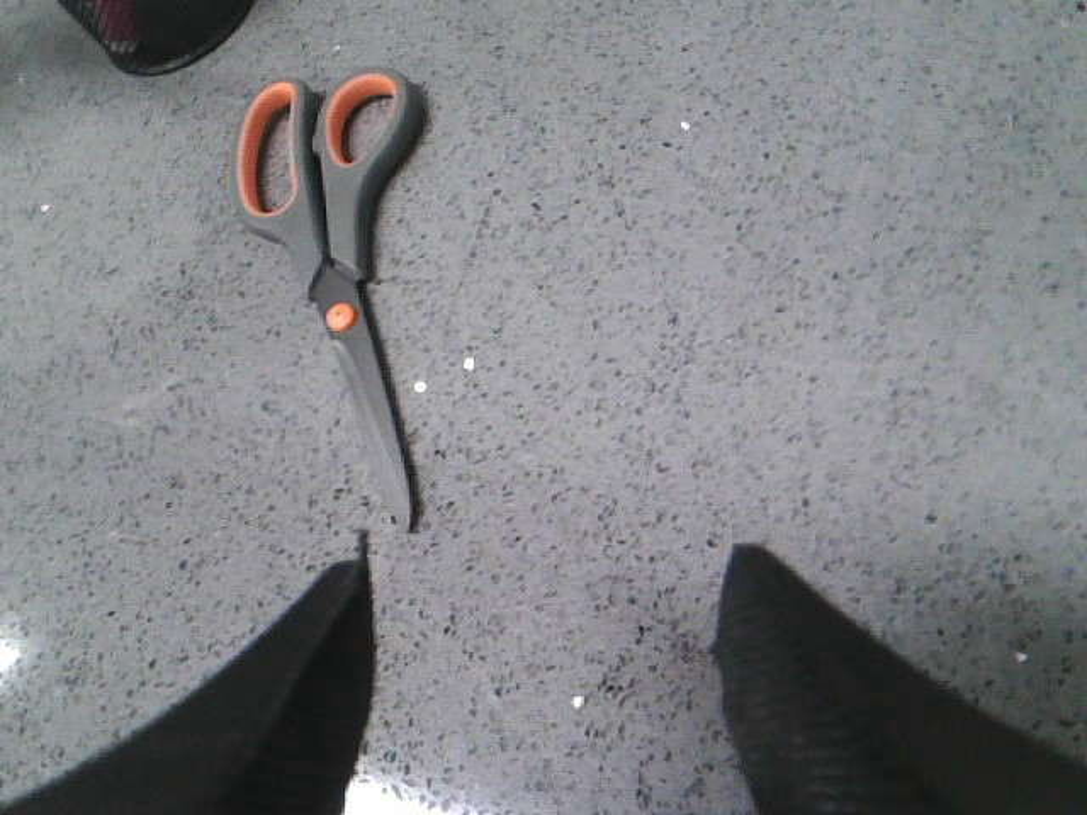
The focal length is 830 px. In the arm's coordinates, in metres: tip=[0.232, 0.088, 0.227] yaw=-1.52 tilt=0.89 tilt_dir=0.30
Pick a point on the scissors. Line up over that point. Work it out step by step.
Scissors: pixel (332, 255)
Where the gripper would land: (690, 711)
Offset right in the picture ≈ -0.107 m
Offset up in the picture ≈ 0.158 m
Picture right, in the arm's axes = (cos(yaw), sin(yaw)) = (cos(-1.52), sin(-1.52)) = (0.051, -0.999)
Picture up, in the arm's axes = (-sin(yaw), cos(yaw)) = (0.999, 0.051)
Move = offset right × picture right + offset up × picture up = -0.107 × (0.051, -0.999) + 0.158 × (0.999, 0.051) = (0.152, 0.115) m
Goal = tip + move = (0.232, 0.088) + (0.152, 0.115) = (0.384, 0.203) m
Length of the move = √(0.152² + 0.115²) = 0.191 m
Lined up to begin with (within 0.02 m)? 0.191 ≥ 0.02, so no
